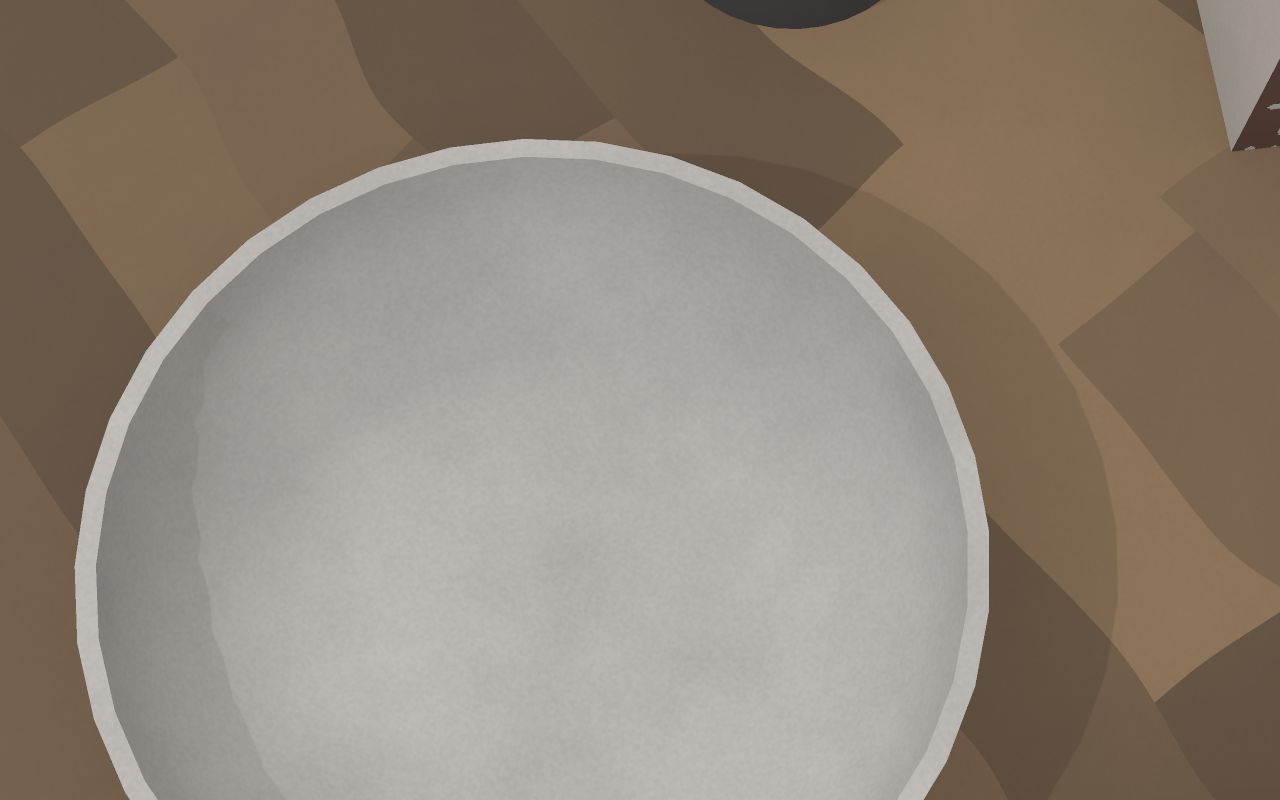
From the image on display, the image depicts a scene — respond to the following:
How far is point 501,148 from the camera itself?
0.329m

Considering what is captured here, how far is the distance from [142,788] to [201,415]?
0.060 metres

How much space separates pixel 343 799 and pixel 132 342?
85mm

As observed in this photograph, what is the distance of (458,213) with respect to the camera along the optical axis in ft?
1.104

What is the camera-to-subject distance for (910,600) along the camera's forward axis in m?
0.319

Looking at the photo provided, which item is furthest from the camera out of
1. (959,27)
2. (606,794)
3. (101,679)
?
(959,27)

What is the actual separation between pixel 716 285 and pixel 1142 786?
9.9cm

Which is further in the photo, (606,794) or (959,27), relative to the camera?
(959,27)

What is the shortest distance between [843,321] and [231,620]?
0.102m

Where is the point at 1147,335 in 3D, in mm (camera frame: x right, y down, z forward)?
(82, -10, 353)

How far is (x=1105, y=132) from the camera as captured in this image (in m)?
0.365

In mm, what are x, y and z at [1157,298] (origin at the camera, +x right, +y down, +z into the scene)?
(84, -16, 355)

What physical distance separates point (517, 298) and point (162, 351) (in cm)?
5.7

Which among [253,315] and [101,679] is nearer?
[101,679]

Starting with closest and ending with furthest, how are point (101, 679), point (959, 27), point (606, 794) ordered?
point (101, 679) → point (606, 794) → point (959, 27)

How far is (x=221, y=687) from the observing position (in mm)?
322

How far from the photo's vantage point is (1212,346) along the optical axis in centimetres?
35.2

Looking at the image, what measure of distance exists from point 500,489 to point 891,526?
0.202ft

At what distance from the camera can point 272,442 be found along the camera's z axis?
33.7 cm

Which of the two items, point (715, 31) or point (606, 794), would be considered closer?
point (606, 794)

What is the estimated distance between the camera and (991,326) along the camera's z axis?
35.4cm

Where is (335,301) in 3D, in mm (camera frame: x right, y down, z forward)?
(-47, -15, 337)

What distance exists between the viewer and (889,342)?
0.320 metres
